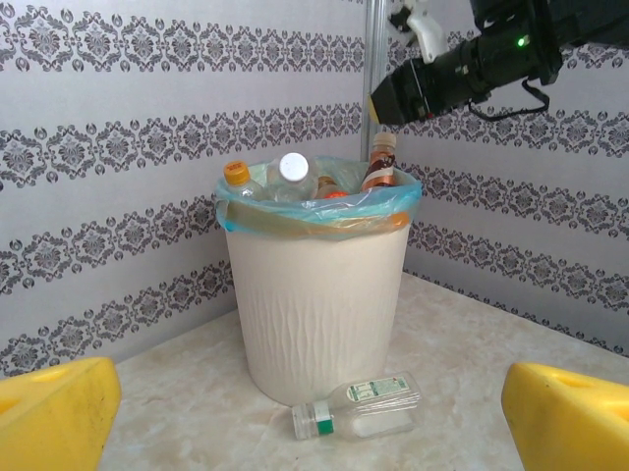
If the orange cap at (237, 171) is tapped gently on its left side as the camera sees it, so it shifts a bit, are the bottle at (376, 407) and the orange cap at (237, 171) closer together or further apart afterwards? -> Closer together
Which sideways nudge to the bottle at (376, 407) is the risky one with the orange cap at (237, 171) nearby, left or right from the camera's view? -> Left
If y grows downward from the top of the photo, does the bottle at (376, 407) have a smaller y than the orange cap at (237, 171)? -> No
If the robot must leave behind whichever item appears nearer the top of the photo, which of the white cap at (293, 164) or the bottle at (376, 407) does it take? -> The bottle
